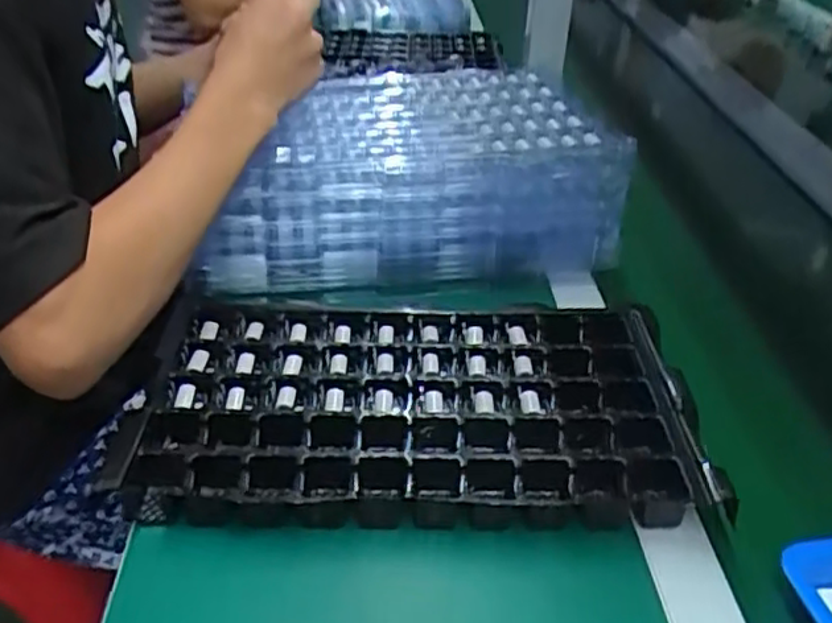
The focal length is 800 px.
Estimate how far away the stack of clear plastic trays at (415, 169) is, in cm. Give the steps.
Opposite edges: (227, 197), (632, 166)
Real size ~ 38.0 cm
Size in the image = sqrt((632 - 227)**2 + (197 - 166)**2) = 406 px
Distance from the camera = focal length * real size / size in the image = 800 * 38.0 / 406 = 74.9 cm
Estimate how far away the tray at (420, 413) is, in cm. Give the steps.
Opposite edges: (104, 465), (728, 477)
Real size ~ 42.3 cm
Size in the image = sqrt((728 - 104)**2 + (477 - 465)**2) = 624 px
Distance from the camera = focal length * real size / size in the image = 800 * 42.3 / 624 = 54.2 cm
